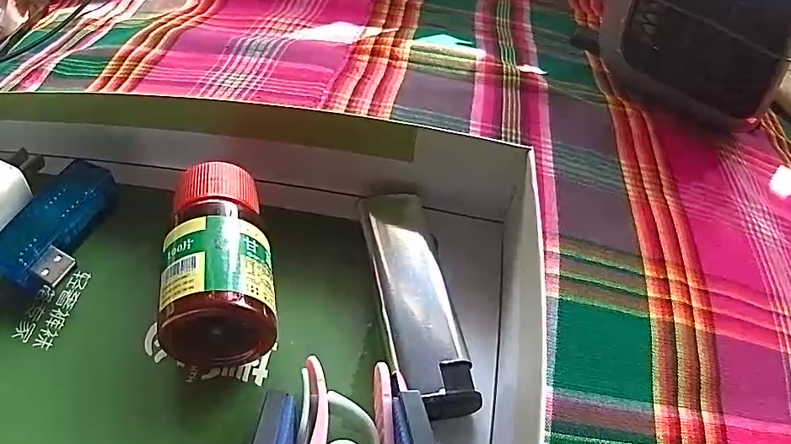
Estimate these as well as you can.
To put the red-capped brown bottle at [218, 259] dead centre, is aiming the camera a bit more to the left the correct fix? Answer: yes
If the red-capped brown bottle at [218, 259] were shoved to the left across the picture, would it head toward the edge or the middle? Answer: the edge
